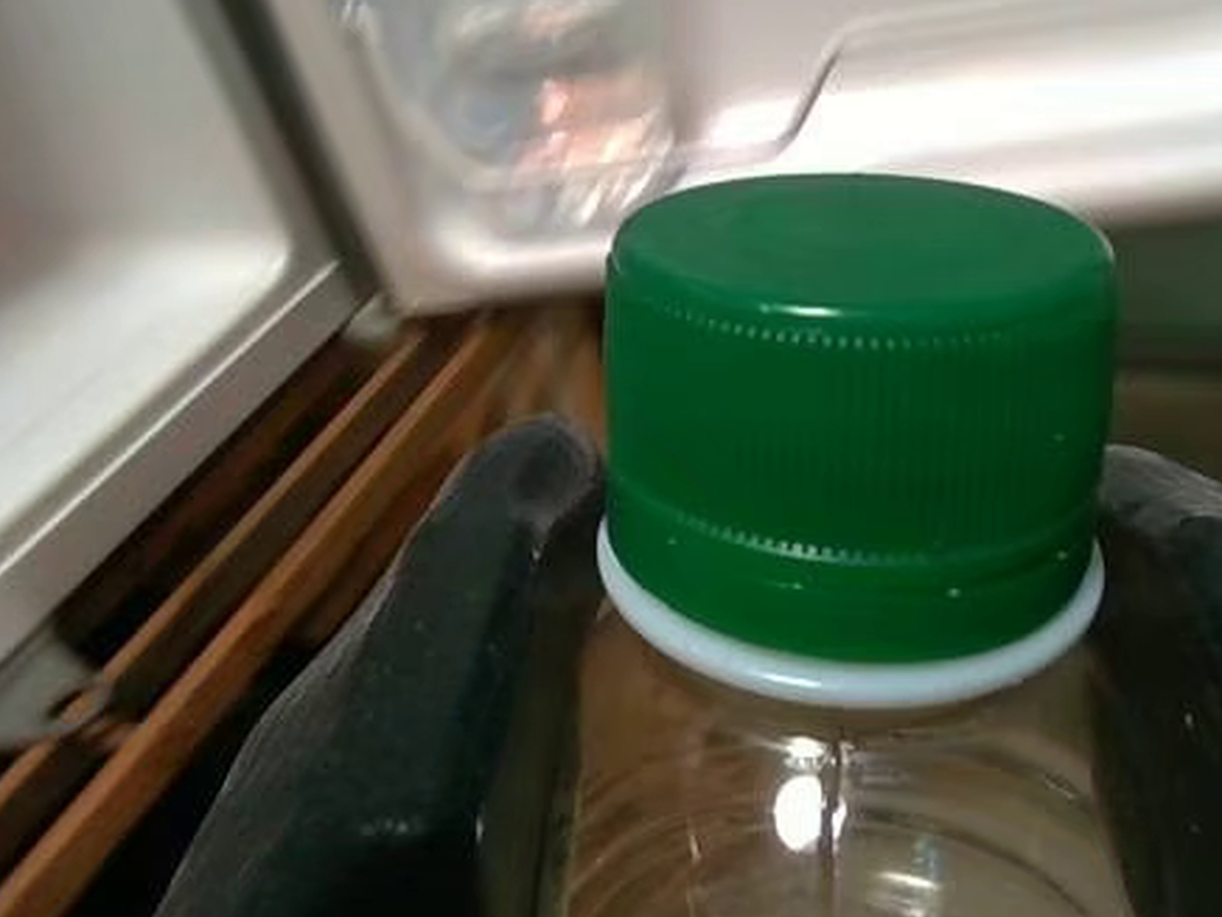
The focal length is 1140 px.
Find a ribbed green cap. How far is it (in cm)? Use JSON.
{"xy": [859, 365], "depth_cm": 5.9}
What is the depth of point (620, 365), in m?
0.070
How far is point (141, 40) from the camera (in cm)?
37.6
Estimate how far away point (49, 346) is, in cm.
40.8
